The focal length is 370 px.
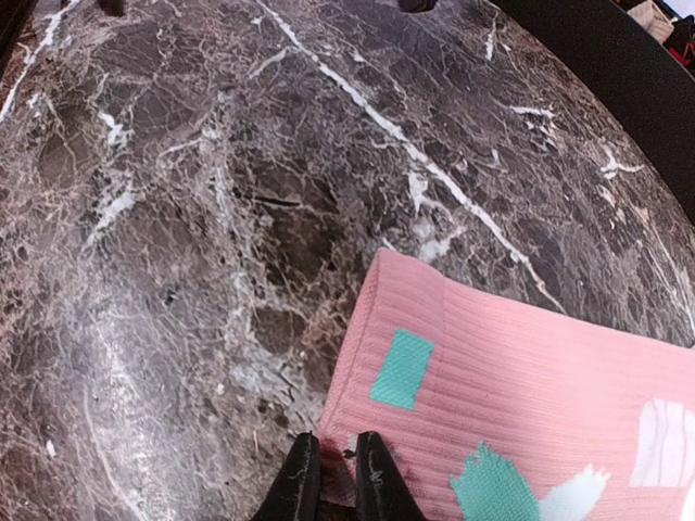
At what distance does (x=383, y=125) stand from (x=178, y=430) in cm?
15.1

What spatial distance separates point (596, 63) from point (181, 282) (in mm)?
331

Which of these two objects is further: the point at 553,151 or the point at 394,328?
the point at 553,151

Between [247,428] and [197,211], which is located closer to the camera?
[247,428]

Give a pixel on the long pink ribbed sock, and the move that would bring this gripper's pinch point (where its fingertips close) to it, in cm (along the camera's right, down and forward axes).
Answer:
[544,402], offset (7.1, -0.3, 1.5)

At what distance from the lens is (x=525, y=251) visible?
0.148m

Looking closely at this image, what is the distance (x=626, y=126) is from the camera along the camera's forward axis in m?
0.224

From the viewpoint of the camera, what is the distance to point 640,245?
0.168 metres

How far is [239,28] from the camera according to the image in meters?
0.190

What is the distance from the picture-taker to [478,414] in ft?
0.330

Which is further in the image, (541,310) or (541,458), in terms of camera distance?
(541,310)

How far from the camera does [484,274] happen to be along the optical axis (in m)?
0.139

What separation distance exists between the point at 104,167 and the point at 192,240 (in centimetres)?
5.7

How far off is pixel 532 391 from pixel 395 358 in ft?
0.177

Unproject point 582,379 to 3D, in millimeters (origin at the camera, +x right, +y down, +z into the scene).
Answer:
(94, 45, 116)

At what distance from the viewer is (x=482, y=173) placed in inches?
6.47

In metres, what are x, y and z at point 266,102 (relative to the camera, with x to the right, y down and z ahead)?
(-0.033, -0.075, 0.162)

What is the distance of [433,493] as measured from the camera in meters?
0.086
